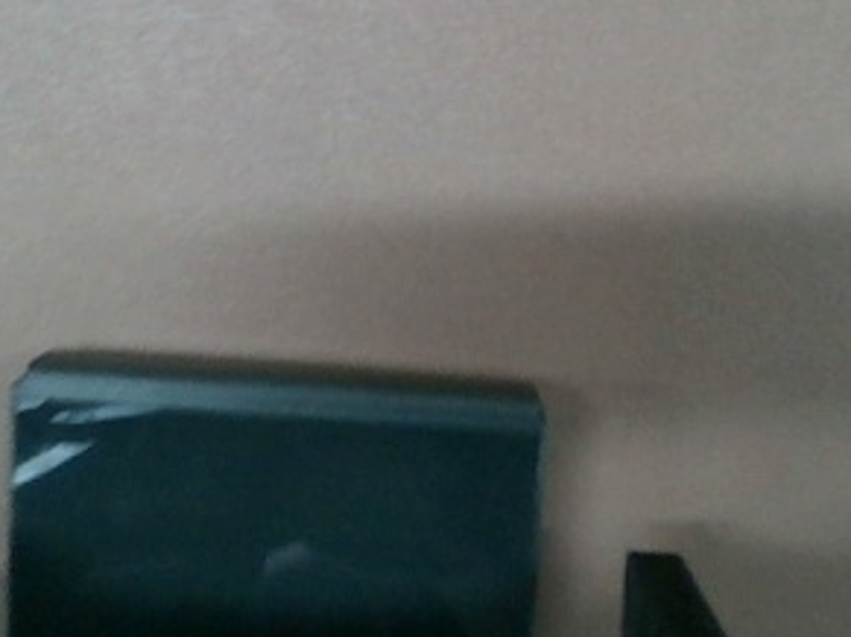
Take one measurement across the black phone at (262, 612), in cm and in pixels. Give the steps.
Physical size ~ 7.0 cm
Opposite edges: (9, 606), (533, 619)
Size in the image = sqrt((533 - 9)**2 + (619 - 606)**2) = 524 px
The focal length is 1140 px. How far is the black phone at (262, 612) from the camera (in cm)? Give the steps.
Depth = focal length * physical size / size in the image = 1140 * 7.0 / 524 = 15.2 cm
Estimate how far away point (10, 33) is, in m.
0.166
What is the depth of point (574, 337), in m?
0.162
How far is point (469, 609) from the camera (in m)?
0.149
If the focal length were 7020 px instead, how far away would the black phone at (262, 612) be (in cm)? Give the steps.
Depth = focal length * physical size / size in the image = 7020 * 7.0 / 524 = 93.8 cm
